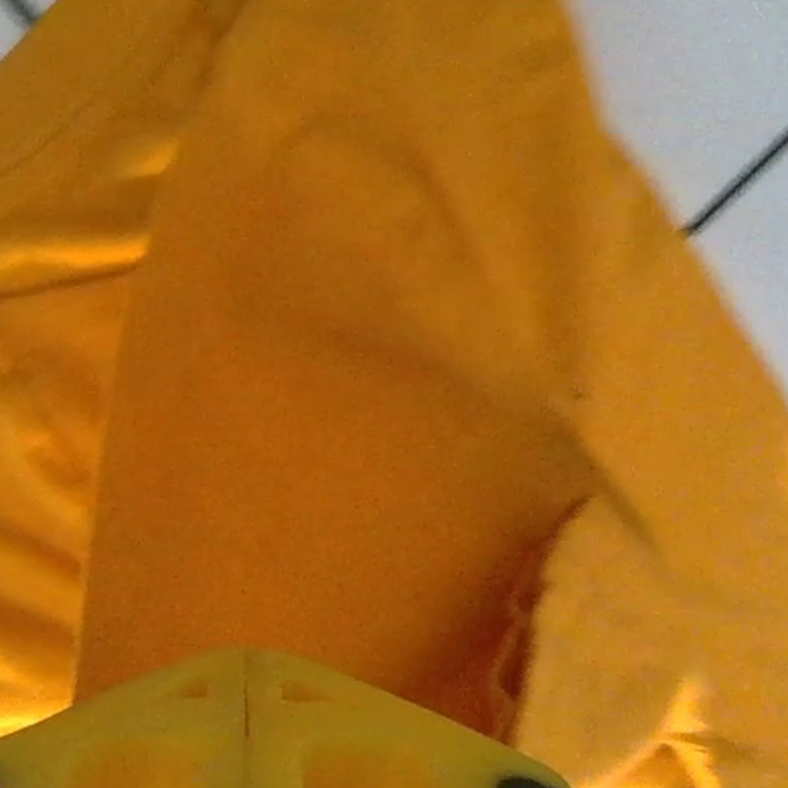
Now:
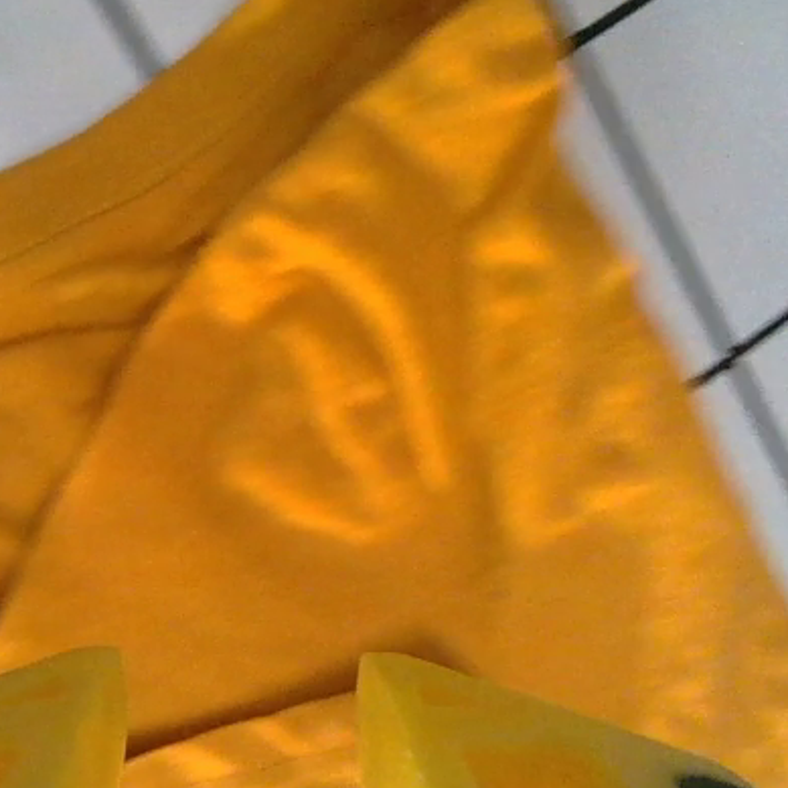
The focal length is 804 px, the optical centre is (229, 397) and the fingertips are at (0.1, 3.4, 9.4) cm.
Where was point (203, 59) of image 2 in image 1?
[80, 0]
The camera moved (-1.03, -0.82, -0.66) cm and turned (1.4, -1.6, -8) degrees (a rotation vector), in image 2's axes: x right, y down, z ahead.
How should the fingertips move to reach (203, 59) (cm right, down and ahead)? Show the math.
In image 1: (80, 0)
Lens distortion: small
With the camera's turn undone = (80, 0) rotated by (-1.4, 1.6, 8) degrees = (159, 11)
Parallax in y = 11 - 59 = -48 px
Pixels from centre = 11 - 397 = -386 px
Depth = (focal length × move down - pixels from centre × move ahead) / parallax = (804 × (-0.82) - (-386) × (-0.66)) / (-48) = (-659.28 - 254.76) / (-48) = -914.04 / (-48) = 19.0 cm
Right of the camera = (x - centre x) × depth / focal length = (203 - 229) × 19.0 / 804 = -0.6 cm
Down from the camera = (y - centre y) × depth / focal length = (59 - 397) × 19.0 / 804 = -8.0 cm
Offset = (right, down, depth) - fingertips = (-0.6, -8.0, 19.0) - (0.1, 3.4, 9.4) = (-0.7, -11.4, 9.6) cm
Would closing now pinch that exact spot? no
